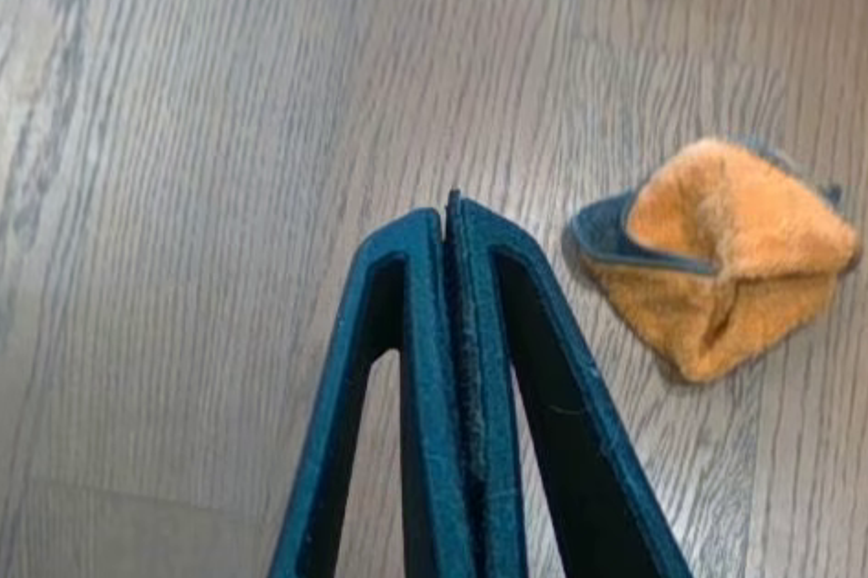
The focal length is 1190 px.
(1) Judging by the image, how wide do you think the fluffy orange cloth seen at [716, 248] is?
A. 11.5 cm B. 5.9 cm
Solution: A
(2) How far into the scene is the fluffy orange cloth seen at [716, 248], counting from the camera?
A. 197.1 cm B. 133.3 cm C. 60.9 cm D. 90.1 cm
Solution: C
